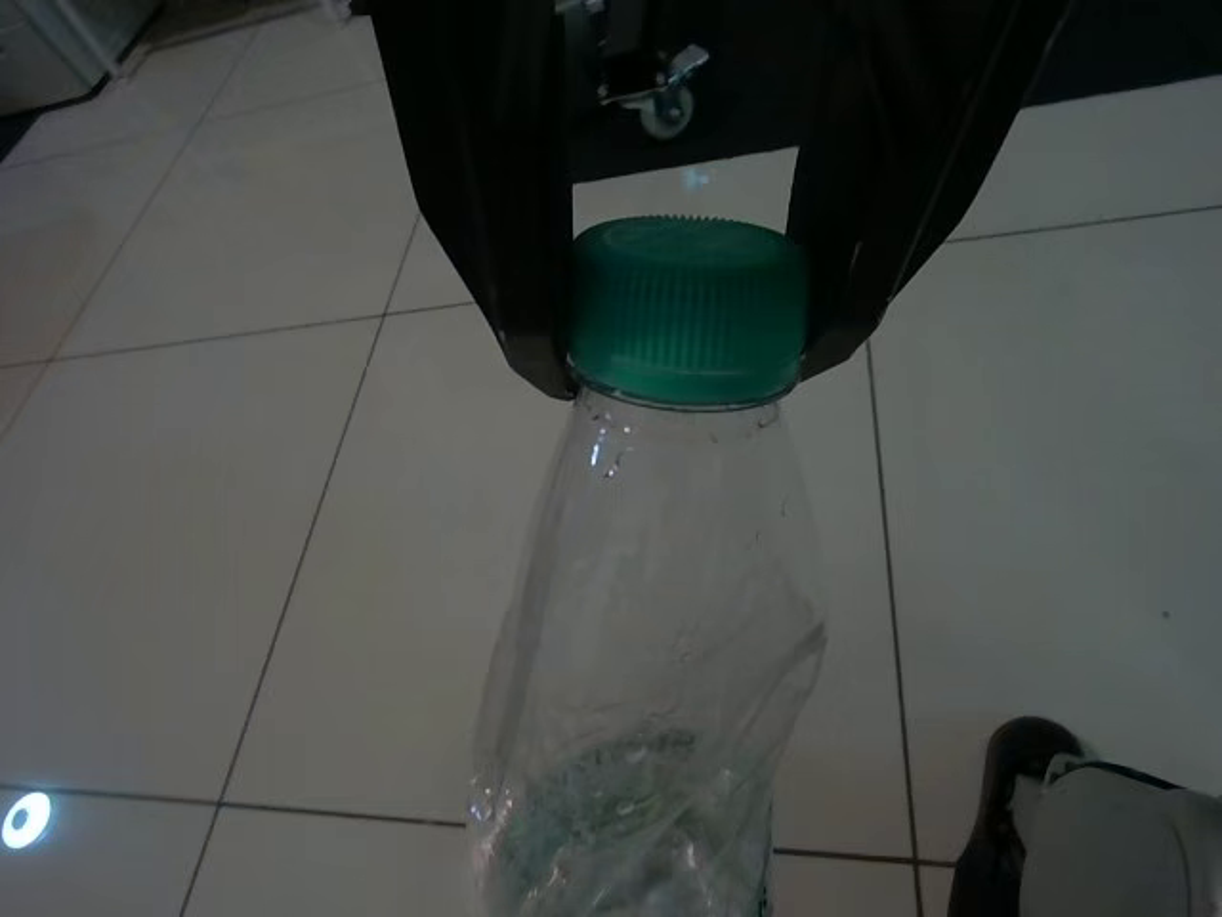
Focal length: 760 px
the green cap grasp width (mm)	26
